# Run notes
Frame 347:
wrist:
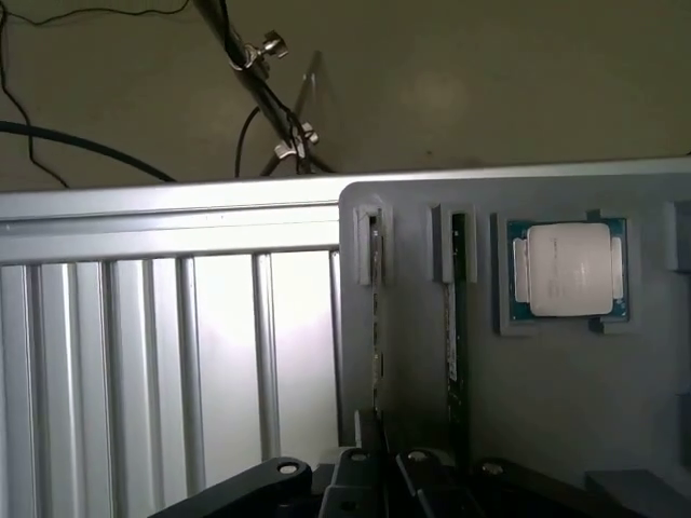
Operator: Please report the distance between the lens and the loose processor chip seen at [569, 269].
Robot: approx. 19 centimetres
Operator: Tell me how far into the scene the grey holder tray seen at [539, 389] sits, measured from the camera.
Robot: approx. 21 centimetres
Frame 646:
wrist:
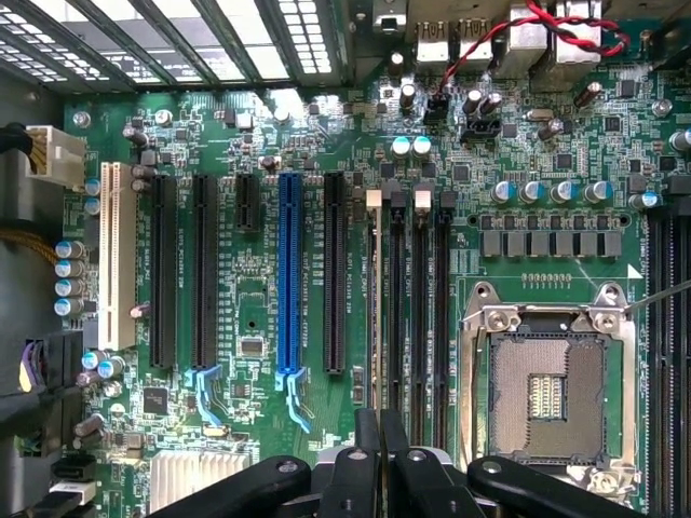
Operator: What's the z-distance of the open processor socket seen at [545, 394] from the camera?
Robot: approx. 19 centimetres
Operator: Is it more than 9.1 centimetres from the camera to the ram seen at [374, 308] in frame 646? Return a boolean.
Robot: true
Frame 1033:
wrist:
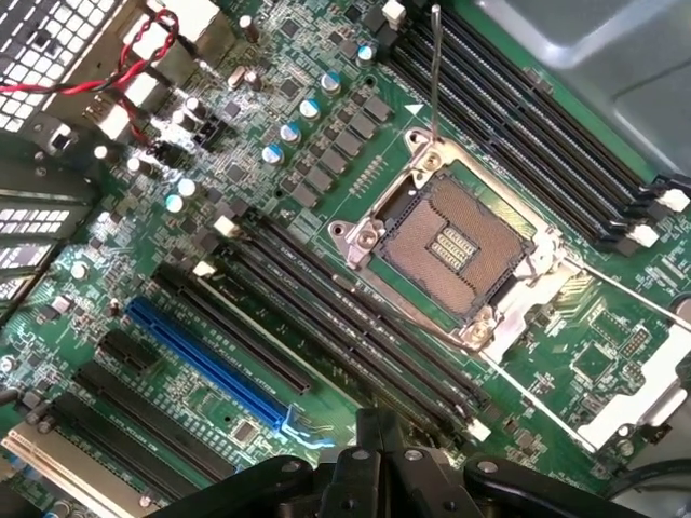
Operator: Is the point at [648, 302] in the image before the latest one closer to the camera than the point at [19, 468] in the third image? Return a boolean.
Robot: true
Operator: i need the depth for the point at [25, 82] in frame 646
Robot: approx. 19 centimetres
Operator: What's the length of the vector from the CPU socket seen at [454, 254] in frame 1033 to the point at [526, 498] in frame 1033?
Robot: approx. 13 centimetres
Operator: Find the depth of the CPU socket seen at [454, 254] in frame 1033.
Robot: approx. 20 centimetres
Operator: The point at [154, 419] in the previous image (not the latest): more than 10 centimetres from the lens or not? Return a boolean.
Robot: true
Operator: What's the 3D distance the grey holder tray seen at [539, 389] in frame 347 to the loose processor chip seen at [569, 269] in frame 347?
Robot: approx. 6 centimetres
